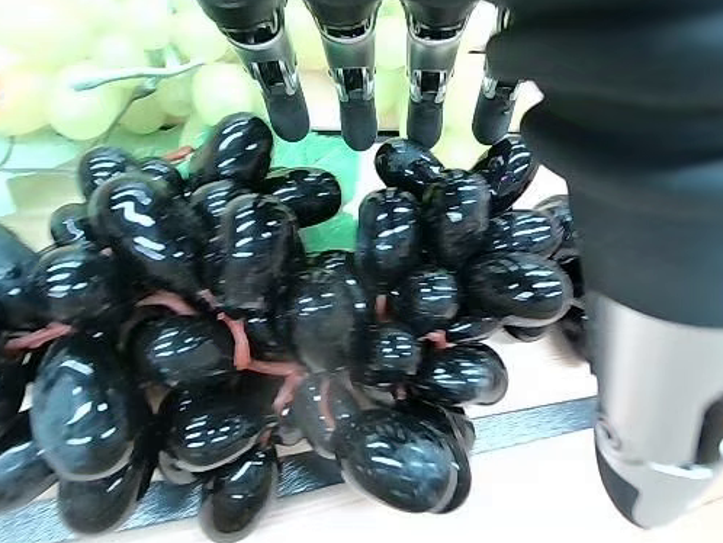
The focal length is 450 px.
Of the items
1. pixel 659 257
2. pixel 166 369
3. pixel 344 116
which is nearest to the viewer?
pixel 659 257

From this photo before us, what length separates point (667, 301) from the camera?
0.059 meters

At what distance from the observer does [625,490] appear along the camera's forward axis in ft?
0.268

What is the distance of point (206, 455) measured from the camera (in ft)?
0.360

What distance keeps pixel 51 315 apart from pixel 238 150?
6.2 centimetres

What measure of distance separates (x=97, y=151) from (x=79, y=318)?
57 millimetres

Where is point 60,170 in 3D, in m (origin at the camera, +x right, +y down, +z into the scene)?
(-0.112, -0.038, 0.184)

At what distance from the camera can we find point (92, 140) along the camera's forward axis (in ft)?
0.607

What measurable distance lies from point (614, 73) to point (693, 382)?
4.7 centimetres

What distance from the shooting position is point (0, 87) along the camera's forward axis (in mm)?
168

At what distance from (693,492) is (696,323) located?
0.131 ft

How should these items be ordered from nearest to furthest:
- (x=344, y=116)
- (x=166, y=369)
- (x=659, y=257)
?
(x=659, y=257) < (x=166, y=369) < (x=344, y=116)

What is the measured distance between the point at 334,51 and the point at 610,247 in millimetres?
108

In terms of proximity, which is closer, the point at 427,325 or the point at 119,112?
the point at 427,325

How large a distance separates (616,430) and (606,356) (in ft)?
0.051

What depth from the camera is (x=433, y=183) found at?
131mm

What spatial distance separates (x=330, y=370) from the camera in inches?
4.64

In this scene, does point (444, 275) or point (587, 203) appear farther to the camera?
point (444, 275)

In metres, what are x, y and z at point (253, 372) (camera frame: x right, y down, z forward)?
(-0.028, 0.026, 0.121)

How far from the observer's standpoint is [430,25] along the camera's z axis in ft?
0.406

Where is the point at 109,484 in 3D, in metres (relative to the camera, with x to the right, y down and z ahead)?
(-0.054, 0.046, 0.104)

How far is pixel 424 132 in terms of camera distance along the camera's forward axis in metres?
0.169

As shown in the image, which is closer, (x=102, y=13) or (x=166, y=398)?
(x=166, y=398)
